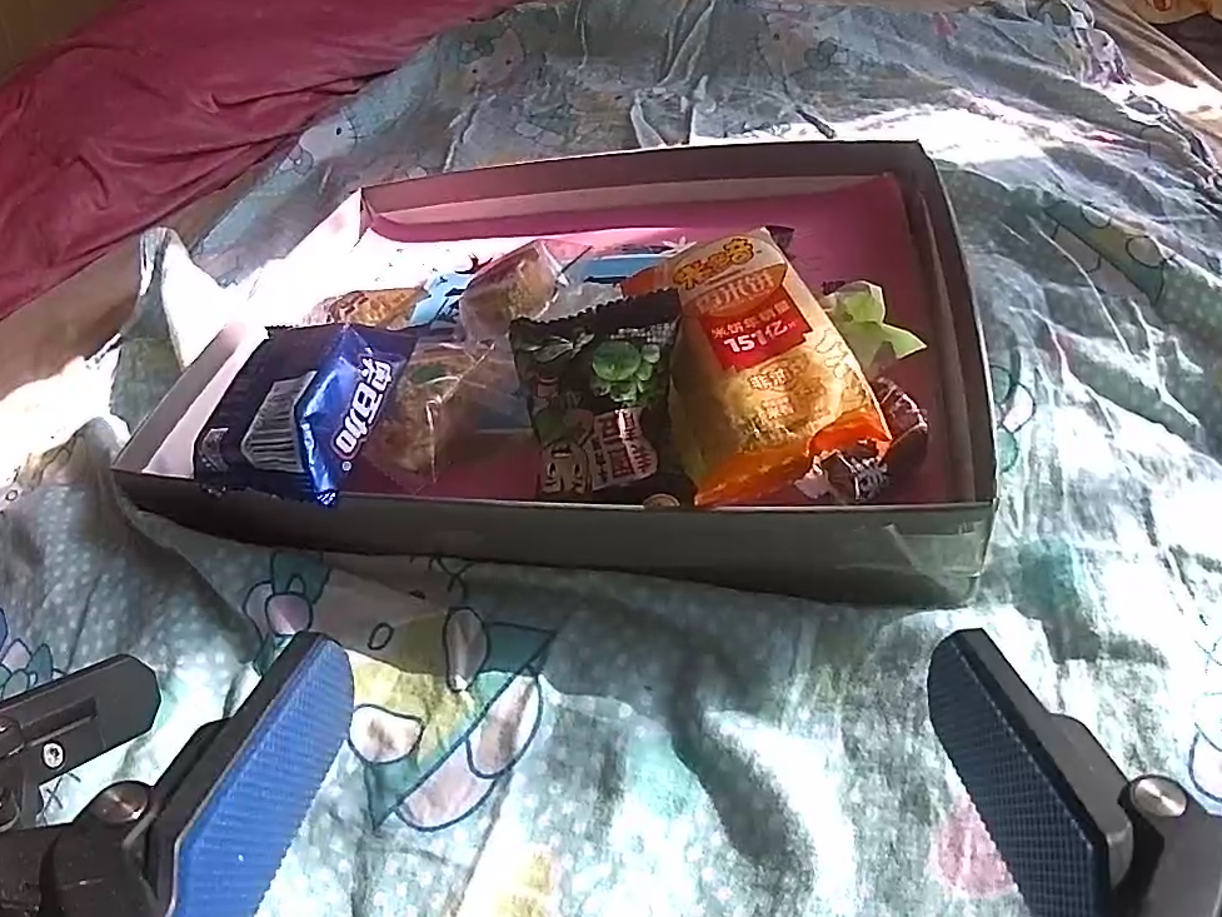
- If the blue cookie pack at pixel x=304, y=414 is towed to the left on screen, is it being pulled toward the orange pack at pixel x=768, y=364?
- no
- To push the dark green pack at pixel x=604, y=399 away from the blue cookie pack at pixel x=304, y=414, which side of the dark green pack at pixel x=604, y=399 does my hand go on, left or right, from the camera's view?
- left
